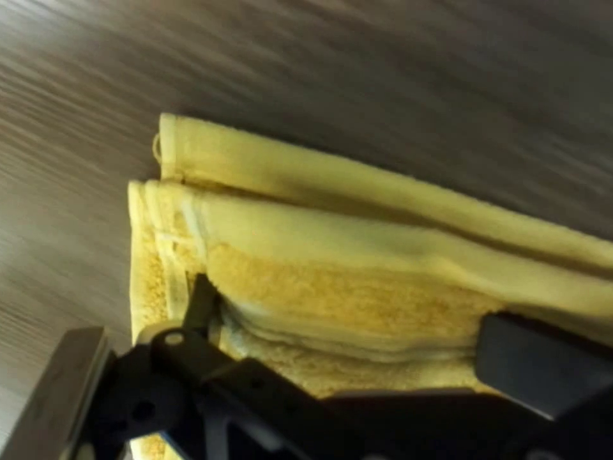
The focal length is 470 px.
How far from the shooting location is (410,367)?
145 mm

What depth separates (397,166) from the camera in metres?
0.124

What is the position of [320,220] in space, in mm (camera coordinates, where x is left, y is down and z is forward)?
(-4, -3, 129)

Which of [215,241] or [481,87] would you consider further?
[215,241]

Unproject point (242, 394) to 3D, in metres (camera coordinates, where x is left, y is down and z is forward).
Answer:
(0.012, 0.030, 0.086)

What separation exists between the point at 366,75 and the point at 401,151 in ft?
0.070

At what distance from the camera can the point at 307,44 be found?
11.3 centimetres

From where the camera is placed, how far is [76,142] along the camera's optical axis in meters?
0.146

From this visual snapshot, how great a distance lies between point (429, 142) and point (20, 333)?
0.200m

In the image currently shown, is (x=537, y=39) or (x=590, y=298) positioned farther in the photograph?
(x=590, y=298)

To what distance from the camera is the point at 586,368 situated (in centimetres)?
11.4

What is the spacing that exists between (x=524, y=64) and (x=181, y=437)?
0.364ft

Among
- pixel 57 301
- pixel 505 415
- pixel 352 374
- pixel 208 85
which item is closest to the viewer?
pixel 505 415

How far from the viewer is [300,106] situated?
12.2 centimetres

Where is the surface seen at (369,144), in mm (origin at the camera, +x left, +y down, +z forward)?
(-16, -22, 123)

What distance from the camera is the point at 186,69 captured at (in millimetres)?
123

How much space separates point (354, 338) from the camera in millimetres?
141

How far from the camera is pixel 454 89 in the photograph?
0.111 m

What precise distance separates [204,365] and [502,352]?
81 millimetres

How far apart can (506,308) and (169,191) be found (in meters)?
0.101

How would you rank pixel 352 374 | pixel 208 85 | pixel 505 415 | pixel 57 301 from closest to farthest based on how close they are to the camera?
pixel 505 415 → pixel 208 85 → pixel 352 374 → pixel 57 301

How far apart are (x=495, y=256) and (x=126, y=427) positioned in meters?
0.099

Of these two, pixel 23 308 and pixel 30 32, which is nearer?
pixel 30 32
